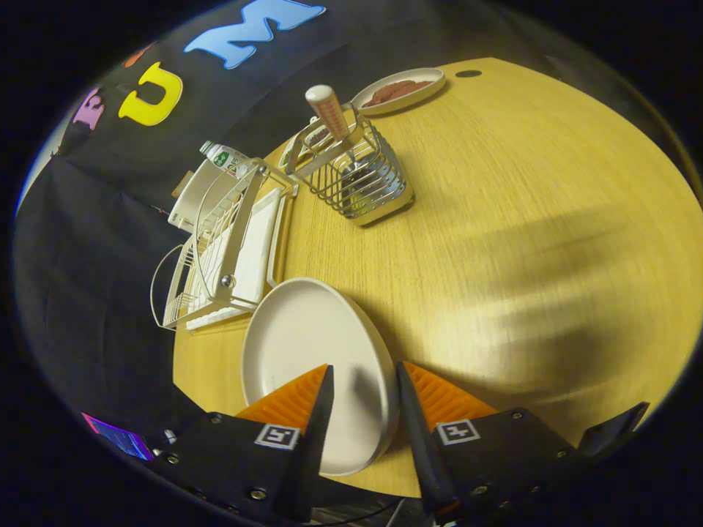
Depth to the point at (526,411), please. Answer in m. 0.055 m
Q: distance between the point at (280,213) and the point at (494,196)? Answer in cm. 29.9 cm
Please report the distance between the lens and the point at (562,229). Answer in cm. 12.4 cm
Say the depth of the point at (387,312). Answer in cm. 18.7 cm
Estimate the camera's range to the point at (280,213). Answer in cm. 35.8 cm
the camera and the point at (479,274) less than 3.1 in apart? No
